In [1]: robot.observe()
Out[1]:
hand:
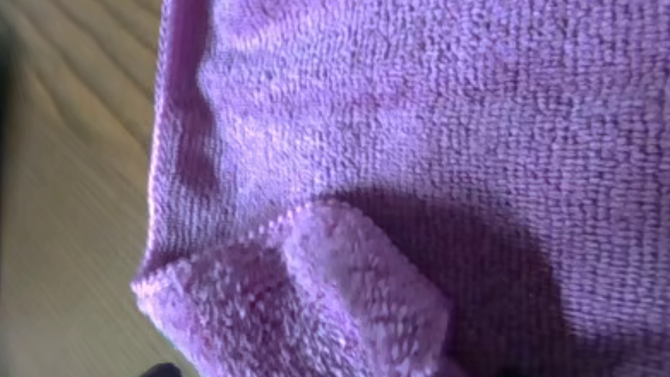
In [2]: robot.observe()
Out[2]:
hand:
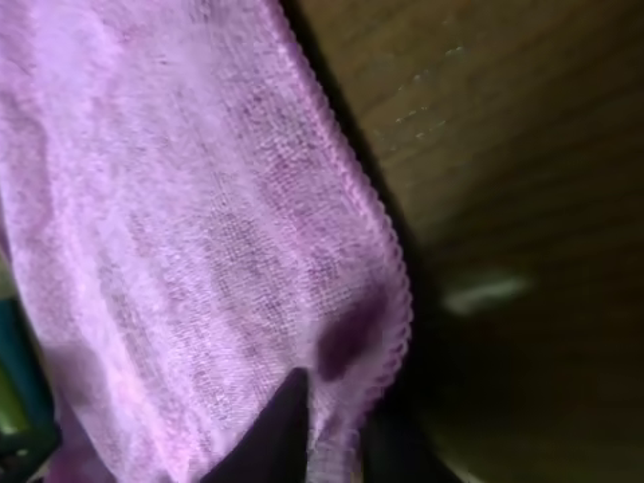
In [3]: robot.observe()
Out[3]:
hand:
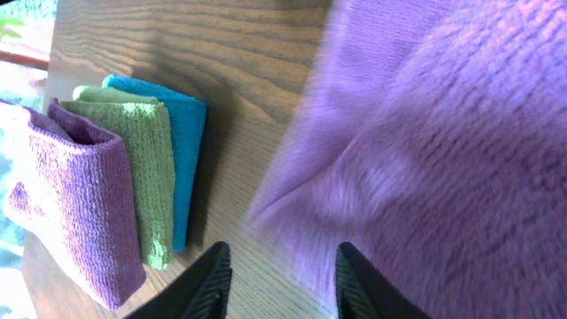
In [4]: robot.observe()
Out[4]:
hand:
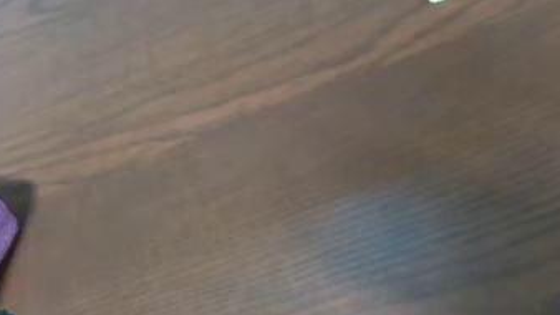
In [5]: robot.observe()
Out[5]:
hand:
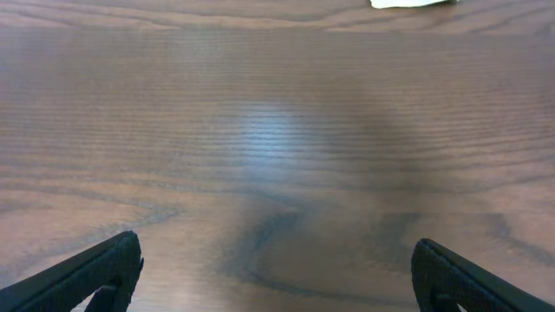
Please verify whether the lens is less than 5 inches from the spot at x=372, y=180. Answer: nope
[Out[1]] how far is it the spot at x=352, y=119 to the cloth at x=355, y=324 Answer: Approximately 1.7 inches.
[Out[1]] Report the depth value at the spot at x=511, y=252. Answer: About 3.9 inches from the camera.
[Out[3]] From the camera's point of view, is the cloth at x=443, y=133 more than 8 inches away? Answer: nope
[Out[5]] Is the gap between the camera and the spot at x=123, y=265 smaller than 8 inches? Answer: yep
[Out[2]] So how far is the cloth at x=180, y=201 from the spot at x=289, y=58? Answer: ~2.3 inches
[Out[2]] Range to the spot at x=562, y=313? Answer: Approximately 2.5 inches.
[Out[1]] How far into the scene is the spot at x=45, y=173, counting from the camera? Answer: I'd say 8.9 inches.
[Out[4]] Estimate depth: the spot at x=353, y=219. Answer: Estimated at 12.7 inches.
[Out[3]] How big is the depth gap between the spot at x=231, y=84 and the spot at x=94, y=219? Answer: by 1.6 inches
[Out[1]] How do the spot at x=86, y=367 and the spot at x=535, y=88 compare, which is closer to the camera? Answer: The spot at x=535, y=88 sits closer.
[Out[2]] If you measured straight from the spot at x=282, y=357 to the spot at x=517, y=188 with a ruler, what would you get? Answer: Close to 2.8 inches.
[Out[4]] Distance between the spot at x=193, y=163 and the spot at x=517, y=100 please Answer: Best guess: 8.6 inches.
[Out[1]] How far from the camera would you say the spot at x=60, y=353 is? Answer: It's roughly 9.1 inches from the lens.
